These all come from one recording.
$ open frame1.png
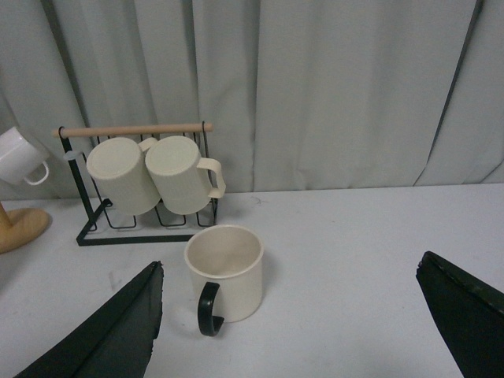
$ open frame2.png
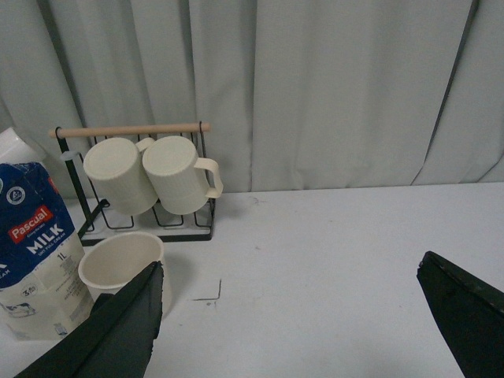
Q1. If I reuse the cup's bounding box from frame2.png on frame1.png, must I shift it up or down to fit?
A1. down

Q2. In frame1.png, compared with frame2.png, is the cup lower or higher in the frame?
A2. lower

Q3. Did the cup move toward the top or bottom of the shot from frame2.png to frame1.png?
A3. bottom

